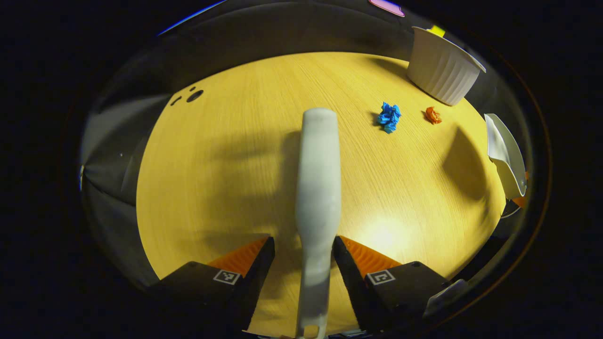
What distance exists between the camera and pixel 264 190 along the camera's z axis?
0.539 ft

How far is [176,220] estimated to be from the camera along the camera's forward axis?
149 mm

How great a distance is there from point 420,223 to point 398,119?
16.9 cm

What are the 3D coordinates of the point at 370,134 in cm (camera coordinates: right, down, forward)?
(9.6, -6.0, 18.7)

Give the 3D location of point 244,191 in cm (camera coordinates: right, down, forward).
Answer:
(-6.6, 2.5, 16.5)

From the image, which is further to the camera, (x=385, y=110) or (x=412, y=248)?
(x=385, y=110)

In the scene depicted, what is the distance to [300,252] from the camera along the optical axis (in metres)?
0.138

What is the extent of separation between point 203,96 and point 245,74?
111mm

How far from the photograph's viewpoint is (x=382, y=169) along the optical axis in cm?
16.7

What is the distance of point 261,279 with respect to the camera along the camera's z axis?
0.084 metres

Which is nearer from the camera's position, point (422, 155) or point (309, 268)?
point (309, 268)

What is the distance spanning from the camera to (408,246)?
0.420ft

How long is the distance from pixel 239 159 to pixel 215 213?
0.082m

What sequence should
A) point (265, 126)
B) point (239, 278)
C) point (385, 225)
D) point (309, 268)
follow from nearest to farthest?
point (239, 278), point (309, 268), point (385, 225), point (265, 126)

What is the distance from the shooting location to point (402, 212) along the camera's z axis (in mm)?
146

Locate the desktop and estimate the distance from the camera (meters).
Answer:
[226,155], 0.184 meters

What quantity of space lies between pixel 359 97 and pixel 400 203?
19.9 cm

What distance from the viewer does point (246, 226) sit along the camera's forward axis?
14.9 cm

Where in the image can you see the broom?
[316,188]
